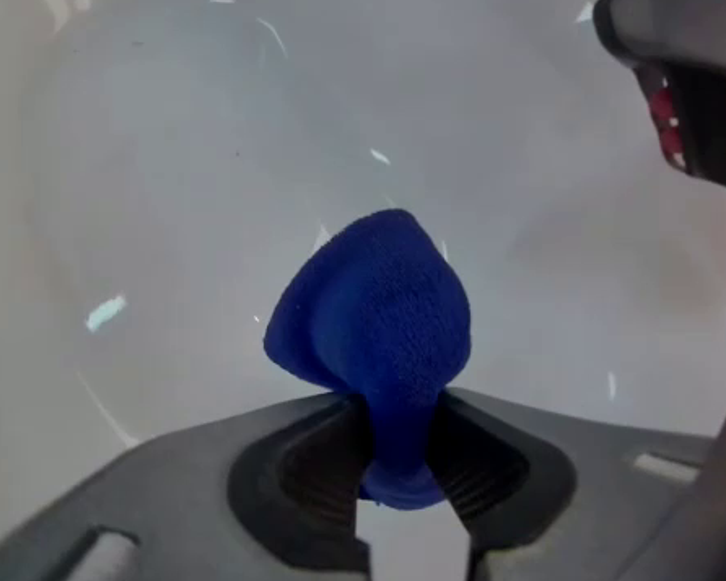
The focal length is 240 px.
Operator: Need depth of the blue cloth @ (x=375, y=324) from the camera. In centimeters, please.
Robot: 8.4 cm.
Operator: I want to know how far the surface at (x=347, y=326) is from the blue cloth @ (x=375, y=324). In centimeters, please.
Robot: 1.1 cm.
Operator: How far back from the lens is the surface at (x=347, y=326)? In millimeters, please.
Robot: 89 mm.
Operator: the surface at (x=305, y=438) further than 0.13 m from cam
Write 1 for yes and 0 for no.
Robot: 0
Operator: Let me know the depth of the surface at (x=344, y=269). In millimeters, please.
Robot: 89 mm.
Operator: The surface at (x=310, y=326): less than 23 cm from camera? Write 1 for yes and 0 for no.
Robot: 1
